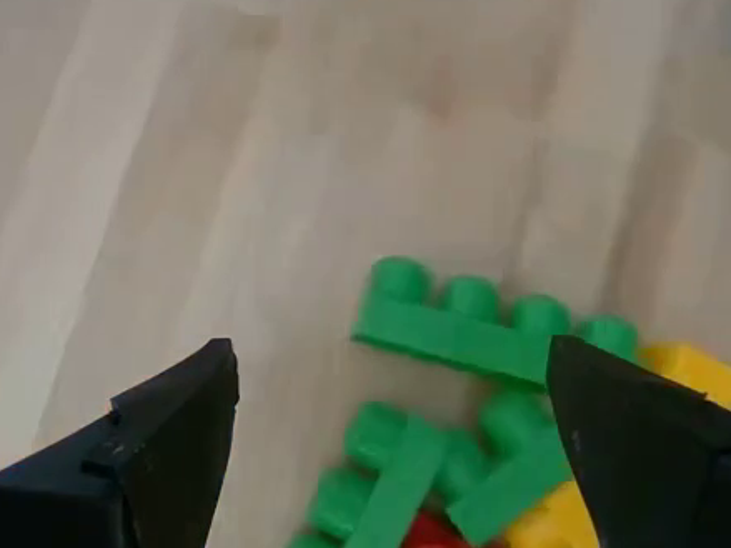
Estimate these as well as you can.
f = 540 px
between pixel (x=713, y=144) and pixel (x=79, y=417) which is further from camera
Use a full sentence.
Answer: Of pixel (x=713, y=144) and pixel (x=79, y=417), the one with the larger depth is pixel (x=713, y=144).
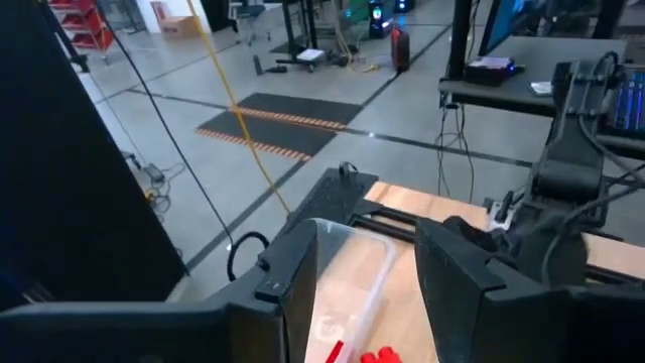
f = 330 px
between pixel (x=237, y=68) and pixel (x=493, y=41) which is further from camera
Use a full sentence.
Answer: Of pixel (x=237, y=68) and pixel (x=493, y=41), the one with the larger depth is pixel (x=237, y=68).
